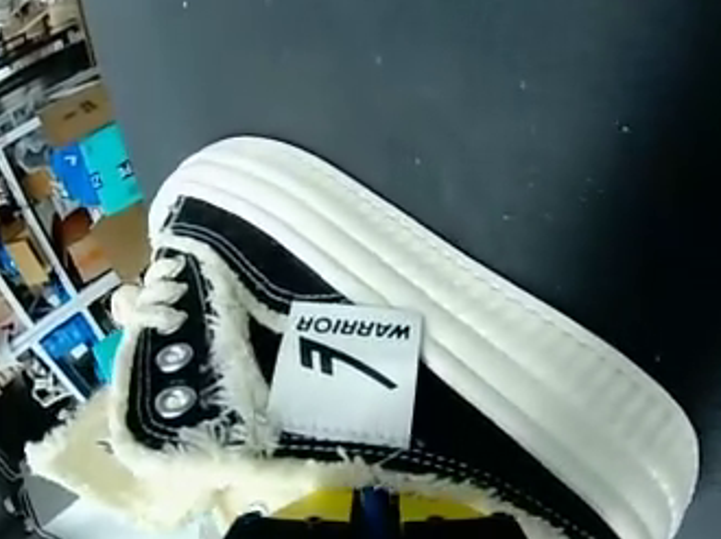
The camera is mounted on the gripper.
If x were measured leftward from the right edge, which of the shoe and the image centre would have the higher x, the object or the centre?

the object

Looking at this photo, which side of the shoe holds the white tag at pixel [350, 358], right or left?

right

